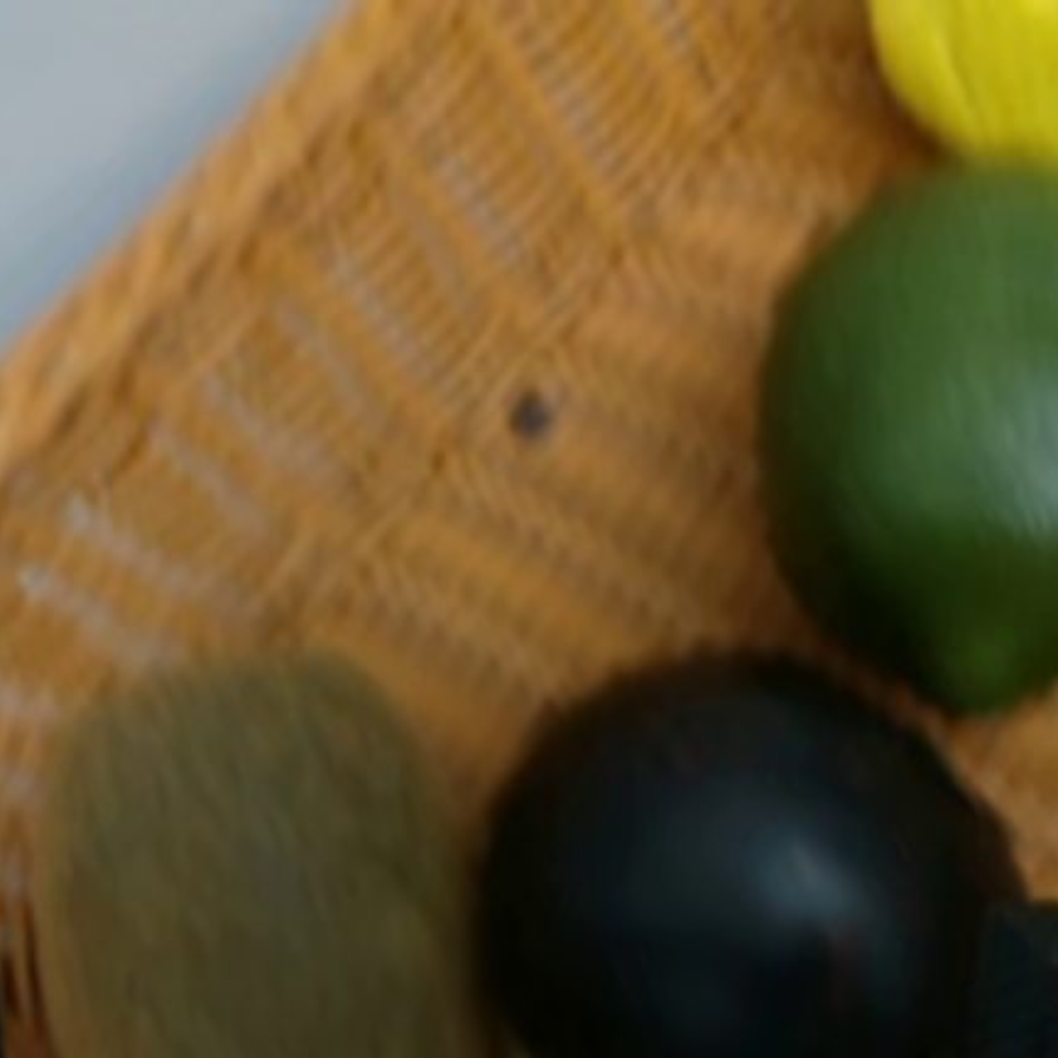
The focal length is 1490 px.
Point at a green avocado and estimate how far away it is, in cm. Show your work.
Position in the image: (980, 415)
Endpoints: (984, 162), (984, 711)
Size in the image = 711 - 162 = 549 px
True size ≈ 6.4 cm
Depth = focal length * true size / size in the image = 1490 * 6.4 / 549 = 17.4 cm
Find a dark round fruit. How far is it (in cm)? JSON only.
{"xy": [733, 904], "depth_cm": 14.3}
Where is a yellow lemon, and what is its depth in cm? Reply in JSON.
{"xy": [1051, 74], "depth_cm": 19.1}
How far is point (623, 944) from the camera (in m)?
0.148
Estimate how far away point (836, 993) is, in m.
0.142
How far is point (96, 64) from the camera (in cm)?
22.2
